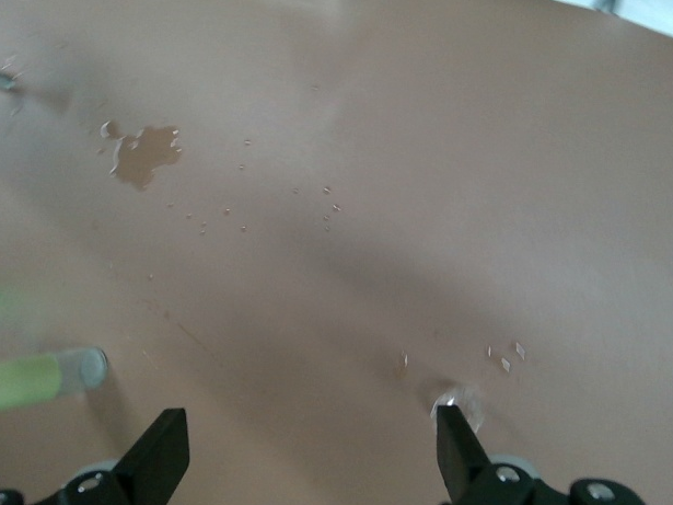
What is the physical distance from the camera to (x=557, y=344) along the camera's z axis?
467 mm

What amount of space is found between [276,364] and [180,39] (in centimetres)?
56.5

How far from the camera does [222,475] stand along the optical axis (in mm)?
627

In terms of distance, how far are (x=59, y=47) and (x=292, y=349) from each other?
775 mm

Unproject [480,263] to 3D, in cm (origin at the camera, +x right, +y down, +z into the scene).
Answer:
(17.4, 1.3, 50.7)

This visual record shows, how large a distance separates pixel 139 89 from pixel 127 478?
78.7 cm

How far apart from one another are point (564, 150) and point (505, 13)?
0.19 metres

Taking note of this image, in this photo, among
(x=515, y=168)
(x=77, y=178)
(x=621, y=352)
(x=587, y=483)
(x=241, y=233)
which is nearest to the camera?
(x=587, y=483)

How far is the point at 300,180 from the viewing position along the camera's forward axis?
61.3 centimetres

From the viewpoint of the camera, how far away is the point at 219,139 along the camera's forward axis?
0.68m

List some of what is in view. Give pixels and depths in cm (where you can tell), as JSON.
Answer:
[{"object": "wet puddle", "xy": [142, 153], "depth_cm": 73.9}, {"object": "glass", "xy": [460, 408]}, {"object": "capped yellow-green bottle", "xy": [44, 377], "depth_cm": 63.4}]

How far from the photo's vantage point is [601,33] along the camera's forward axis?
473mm

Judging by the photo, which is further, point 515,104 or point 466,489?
point 515,104

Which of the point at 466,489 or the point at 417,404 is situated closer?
the point at 466,489

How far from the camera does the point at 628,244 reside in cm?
44.7

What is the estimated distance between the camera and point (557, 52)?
1.607 feet

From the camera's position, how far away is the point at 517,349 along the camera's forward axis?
0.48 meters

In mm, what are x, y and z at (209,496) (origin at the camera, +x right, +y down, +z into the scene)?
(-192, 370, 633)
